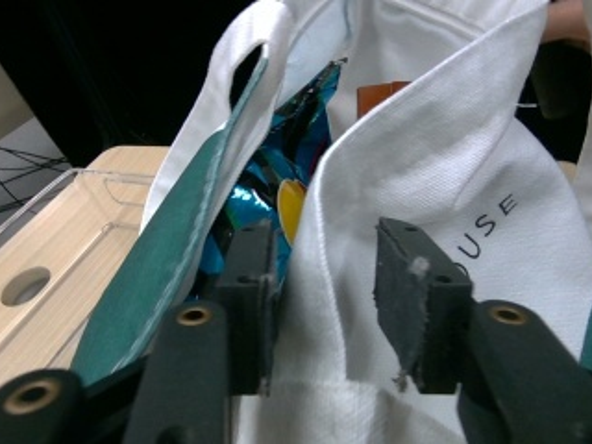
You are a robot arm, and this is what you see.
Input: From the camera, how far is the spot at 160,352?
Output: 5.9 centimeters.
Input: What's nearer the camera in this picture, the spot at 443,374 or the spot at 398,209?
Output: The spot at 443,374.
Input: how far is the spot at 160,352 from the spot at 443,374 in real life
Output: 5.4 centimeters.
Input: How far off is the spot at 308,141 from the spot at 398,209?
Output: 8.8 centimeters.
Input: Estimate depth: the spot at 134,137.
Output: 139.8 centimeters.
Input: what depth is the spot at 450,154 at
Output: 14.7 centimeters.
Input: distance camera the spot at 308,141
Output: 21.9 centimeters.
